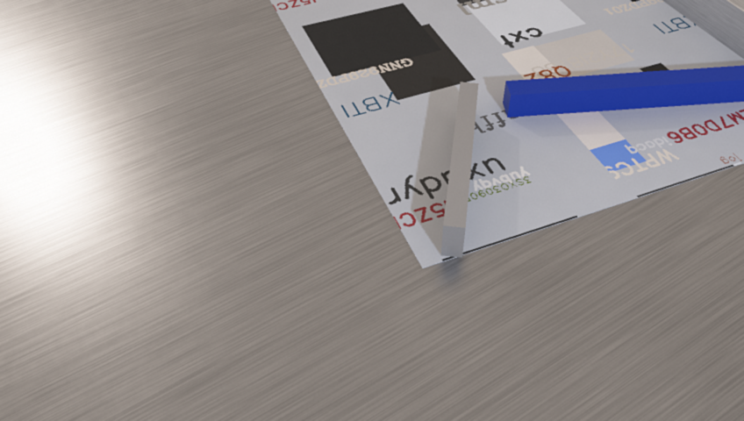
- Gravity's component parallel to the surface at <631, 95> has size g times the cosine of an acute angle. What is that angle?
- 0°
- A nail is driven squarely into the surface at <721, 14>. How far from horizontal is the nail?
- 0°
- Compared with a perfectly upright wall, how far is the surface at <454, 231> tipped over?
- 2°
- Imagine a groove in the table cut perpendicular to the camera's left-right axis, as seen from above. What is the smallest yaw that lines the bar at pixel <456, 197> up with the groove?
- 10°
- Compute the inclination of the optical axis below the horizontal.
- 47°
